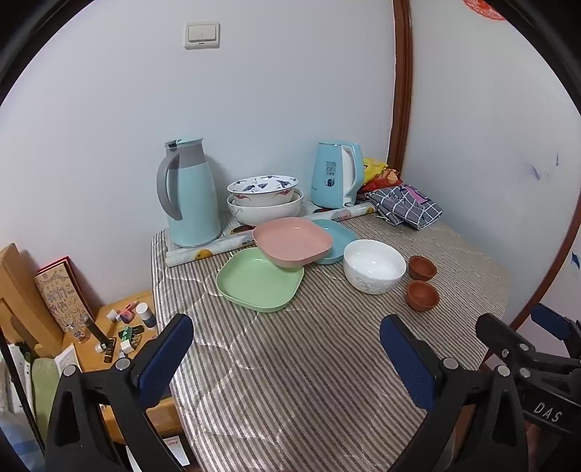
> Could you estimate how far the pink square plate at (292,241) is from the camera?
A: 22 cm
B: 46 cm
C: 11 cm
B
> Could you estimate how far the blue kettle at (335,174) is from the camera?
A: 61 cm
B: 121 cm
A
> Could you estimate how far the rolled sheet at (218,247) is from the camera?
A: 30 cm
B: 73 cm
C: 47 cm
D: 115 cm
C
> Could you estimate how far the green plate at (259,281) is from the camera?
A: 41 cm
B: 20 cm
A
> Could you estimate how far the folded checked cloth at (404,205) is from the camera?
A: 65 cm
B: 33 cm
A
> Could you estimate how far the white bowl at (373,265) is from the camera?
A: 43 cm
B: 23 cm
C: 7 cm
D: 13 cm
A
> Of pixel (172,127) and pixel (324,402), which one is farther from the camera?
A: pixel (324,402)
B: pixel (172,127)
B
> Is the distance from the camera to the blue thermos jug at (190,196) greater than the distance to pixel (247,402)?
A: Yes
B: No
A
